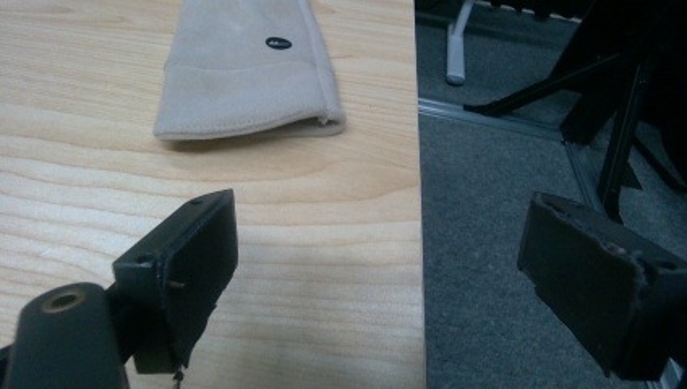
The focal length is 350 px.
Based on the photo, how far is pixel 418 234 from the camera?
142 millimetres

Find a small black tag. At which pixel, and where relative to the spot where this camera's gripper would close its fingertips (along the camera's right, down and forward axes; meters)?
(279, 44), offset (-0.045, -0.091, 0.086)

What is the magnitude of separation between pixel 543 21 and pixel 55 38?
7.537 ft

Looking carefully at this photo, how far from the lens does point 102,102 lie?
172mm

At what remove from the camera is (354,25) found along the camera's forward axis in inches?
10.10

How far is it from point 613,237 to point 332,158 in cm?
11.4

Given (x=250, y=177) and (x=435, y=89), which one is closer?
(x=250, y=177)

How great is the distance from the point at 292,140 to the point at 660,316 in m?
0.142

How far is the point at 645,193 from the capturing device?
1087mm

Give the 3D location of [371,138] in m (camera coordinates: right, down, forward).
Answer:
(0.014, -0.028, 0.176)

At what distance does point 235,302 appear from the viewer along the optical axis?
0.378 ft

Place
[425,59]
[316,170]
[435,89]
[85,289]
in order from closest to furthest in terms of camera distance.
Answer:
1. [85,289]
2. [316,170]
3. [435,89]
4. [425,59]

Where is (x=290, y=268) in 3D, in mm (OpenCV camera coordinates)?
(-18, 26, 125)

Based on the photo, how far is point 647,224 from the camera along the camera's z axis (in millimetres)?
1006

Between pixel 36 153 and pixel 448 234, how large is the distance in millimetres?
861

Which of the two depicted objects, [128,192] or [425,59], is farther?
[425,59]

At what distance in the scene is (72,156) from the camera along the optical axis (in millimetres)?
148

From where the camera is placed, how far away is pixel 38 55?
0.191 meters
